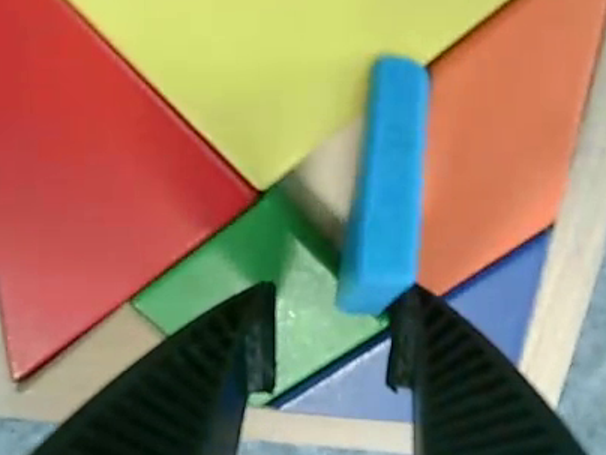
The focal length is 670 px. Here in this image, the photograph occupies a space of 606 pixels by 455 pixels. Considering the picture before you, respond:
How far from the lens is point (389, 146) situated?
9.9 cm

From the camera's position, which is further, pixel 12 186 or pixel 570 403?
pixel 570 403

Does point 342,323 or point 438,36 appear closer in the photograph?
point 438,36

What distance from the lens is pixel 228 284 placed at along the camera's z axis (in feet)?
0.414

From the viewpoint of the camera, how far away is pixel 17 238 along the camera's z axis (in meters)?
0.125

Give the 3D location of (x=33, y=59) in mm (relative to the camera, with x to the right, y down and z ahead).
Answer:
(-43, -27, 107)

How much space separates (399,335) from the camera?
0.110 m

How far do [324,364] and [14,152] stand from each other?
69mm

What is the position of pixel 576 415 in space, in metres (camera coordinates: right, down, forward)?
(0.060, 0.041, 0.149)

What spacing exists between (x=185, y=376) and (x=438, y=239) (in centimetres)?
4.9

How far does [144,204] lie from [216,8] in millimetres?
37

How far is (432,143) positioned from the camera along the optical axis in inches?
4.33

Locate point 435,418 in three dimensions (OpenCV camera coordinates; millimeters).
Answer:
(18, 25, 91)

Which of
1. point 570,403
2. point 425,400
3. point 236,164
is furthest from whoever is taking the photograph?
point 570,403

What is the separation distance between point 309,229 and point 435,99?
3.3cm

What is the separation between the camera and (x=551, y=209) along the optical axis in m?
0.115

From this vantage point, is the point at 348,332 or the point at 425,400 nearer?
the point at 425,400

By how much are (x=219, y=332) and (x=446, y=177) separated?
45 millimetres

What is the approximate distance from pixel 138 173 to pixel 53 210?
0.018 m

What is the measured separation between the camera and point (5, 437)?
0.167 m

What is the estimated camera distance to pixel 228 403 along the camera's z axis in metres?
0.102

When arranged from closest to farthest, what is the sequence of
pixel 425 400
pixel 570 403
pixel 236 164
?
pixel 425 400, pixel 236 164, pixel 570 403

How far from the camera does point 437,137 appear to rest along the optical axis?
0.109 meters
